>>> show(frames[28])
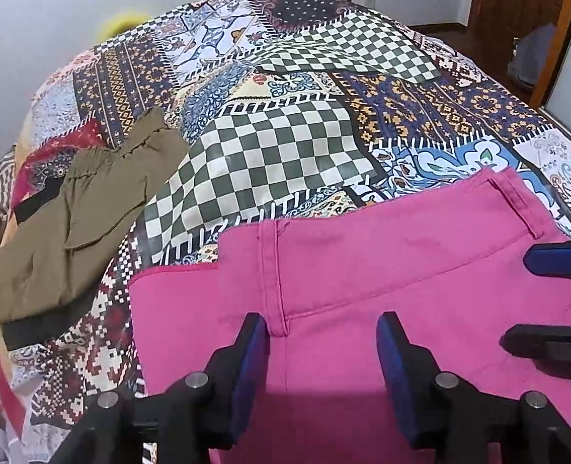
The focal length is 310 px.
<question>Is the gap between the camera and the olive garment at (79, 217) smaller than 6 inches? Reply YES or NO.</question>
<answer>NO</answer>
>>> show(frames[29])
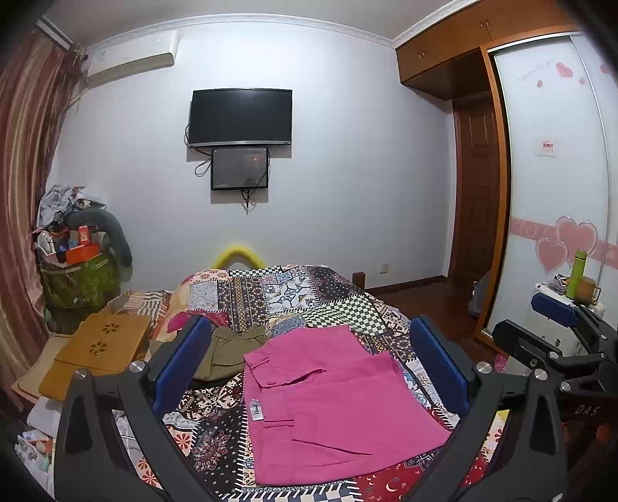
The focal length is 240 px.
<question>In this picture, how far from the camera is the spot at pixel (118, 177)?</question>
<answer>Its depth is about 50.1 inches.</answer>
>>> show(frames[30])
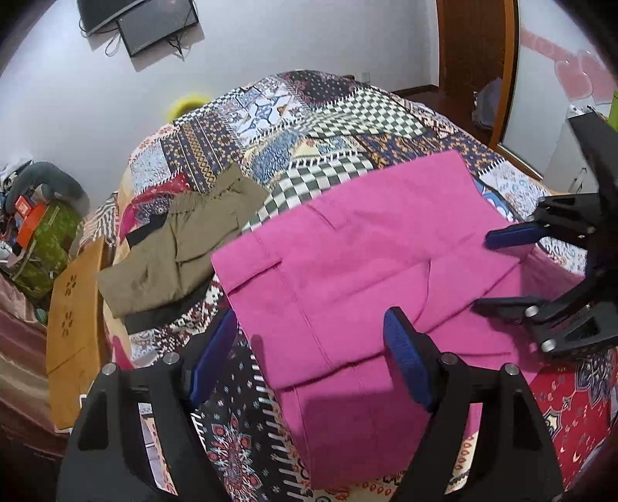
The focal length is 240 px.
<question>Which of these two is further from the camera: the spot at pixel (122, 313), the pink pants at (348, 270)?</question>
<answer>The spot at pixel (122, 313) is farther.</answer>
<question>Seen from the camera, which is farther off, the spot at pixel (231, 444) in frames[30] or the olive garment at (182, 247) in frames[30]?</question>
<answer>The olive garment at (182, 247) in frames[30] is farther.</answer>
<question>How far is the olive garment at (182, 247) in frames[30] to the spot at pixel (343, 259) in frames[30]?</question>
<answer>I get 11.1 inches.</answer>
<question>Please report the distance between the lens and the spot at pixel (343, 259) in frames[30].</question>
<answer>6.8 inches.</answer>
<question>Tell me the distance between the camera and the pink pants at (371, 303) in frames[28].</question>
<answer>It's roughly 4.9 inches from the lens.</answer>
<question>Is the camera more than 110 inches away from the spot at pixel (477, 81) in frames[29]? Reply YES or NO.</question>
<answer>NO</answer>
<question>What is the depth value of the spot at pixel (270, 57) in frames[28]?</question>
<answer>Roughly 12.1 inches.</answer>
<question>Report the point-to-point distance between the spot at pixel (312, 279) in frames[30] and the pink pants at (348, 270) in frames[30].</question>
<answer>roughly 1.0 inches</answer>
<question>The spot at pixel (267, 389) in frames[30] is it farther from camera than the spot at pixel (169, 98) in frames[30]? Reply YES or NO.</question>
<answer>NO</answer>
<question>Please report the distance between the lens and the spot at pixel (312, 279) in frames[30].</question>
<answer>Roughly 6.6 inches.</answer>
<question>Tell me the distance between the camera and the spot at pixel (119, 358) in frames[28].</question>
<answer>Close to 7.6 inches.</answer>
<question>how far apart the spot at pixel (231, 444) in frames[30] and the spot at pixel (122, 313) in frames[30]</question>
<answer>Estimated: 10.2 inches.</answer>
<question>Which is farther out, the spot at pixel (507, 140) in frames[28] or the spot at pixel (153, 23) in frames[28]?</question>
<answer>The spot at pixel (153, 23) in frames[28] is the farther one.</answer>
